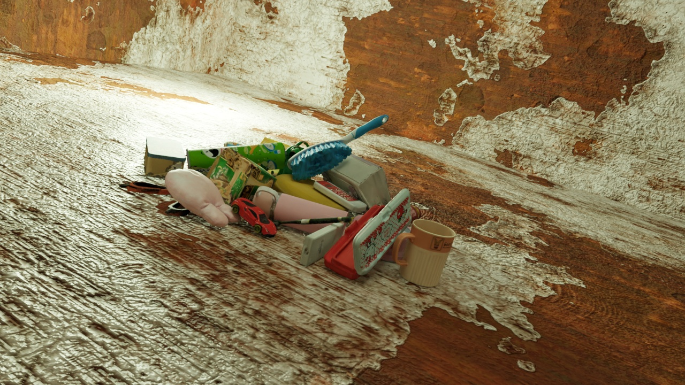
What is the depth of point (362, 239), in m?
0.861
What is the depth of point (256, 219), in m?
0.953
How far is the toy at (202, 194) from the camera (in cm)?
96.3
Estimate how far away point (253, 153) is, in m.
1.164
